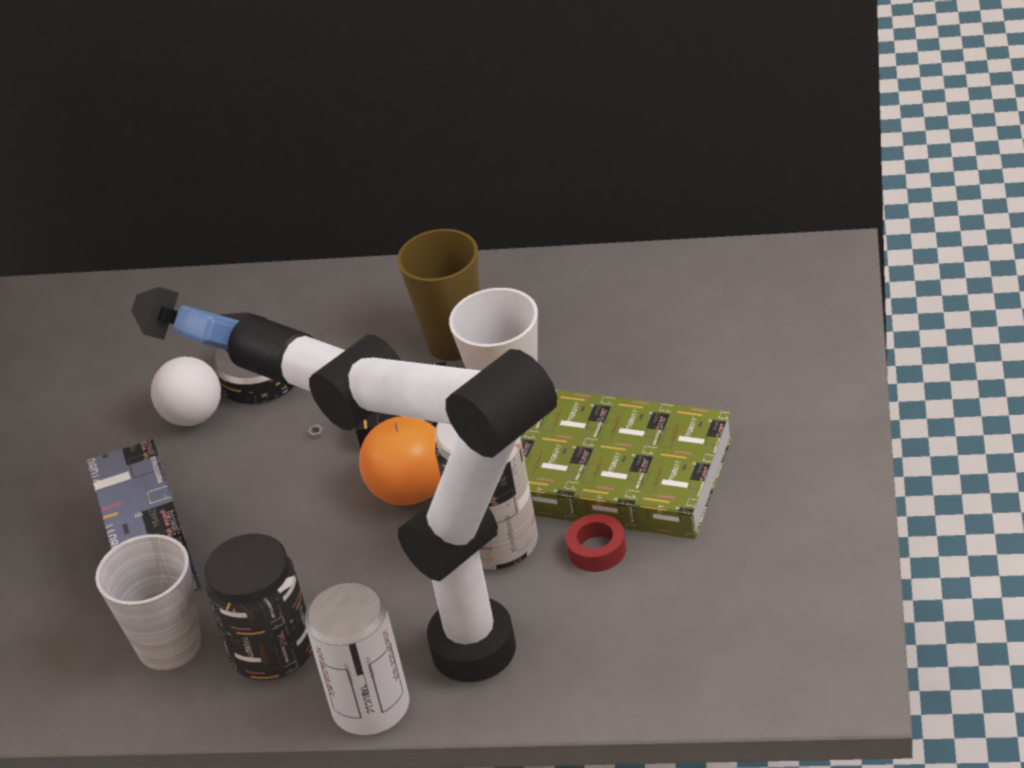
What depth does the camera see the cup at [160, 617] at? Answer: 6.1 ft.
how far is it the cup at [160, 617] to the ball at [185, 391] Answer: 1.0 ft.
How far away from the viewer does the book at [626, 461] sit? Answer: 6.5 ft.
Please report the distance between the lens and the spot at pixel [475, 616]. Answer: 6.0 ft.
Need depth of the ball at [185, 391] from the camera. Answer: 6.9 ft.
